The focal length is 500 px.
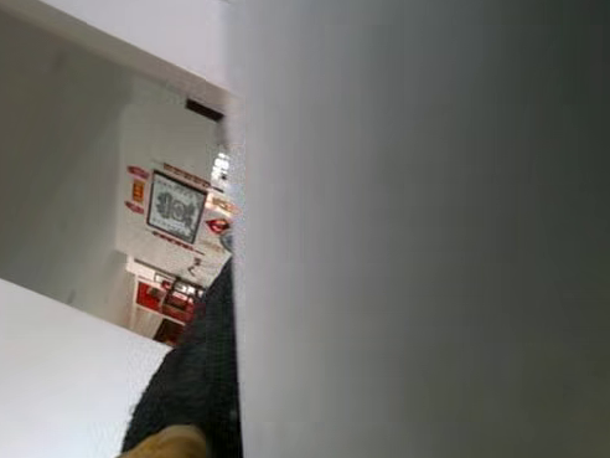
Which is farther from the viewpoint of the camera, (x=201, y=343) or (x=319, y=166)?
(x=201, y=343)

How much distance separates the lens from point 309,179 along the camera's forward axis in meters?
0.054

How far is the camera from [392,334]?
5.4cm

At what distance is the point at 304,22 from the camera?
5.3 cm

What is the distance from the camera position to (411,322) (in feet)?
0.172

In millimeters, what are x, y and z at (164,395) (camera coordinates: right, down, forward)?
(-20, 24, 73)

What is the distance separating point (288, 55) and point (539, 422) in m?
0.050

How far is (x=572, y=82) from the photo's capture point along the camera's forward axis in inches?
1.69

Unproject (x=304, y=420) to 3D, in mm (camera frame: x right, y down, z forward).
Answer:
(0, 23, 61)

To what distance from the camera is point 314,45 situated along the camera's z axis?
0.174 ft

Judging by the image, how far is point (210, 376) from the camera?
7.4cm

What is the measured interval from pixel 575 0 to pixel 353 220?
0.027 meters

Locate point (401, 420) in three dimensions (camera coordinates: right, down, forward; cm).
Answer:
(1.1, 2.2, 5.8)

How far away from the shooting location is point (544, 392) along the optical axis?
5.4 centimetres

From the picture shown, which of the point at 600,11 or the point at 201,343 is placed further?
the point at 201,343

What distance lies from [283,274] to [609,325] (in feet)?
0.114

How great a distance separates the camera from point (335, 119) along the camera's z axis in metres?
0.051

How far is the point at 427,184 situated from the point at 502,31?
0.014 m

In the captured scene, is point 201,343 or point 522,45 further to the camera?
point 201,343
